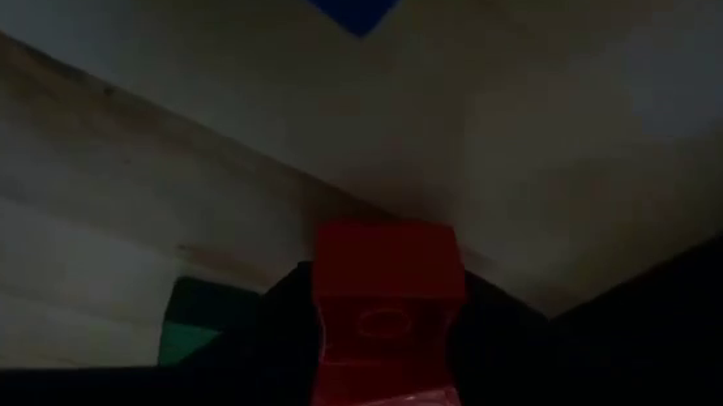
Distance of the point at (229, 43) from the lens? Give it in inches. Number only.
2.6

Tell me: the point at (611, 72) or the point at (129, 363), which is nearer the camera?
point at (611, 72)

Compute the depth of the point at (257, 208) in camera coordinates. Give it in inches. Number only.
3.7

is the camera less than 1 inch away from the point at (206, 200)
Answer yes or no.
No.

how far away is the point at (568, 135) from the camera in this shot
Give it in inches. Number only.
3.2

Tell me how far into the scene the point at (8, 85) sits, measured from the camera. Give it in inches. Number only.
2.8

